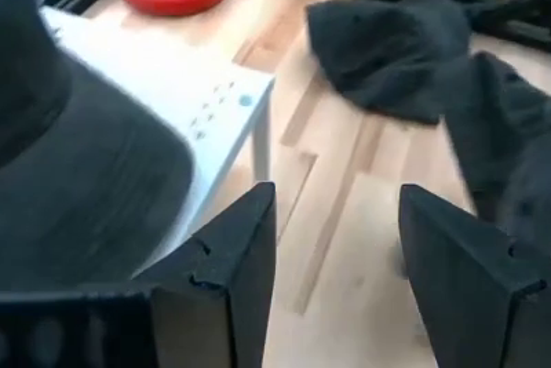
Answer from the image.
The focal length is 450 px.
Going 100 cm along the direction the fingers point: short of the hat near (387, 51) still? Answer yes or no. No
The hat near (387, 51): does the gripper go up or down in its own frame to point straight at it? Down
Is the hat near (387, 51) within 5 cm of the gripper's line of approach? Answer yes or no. No
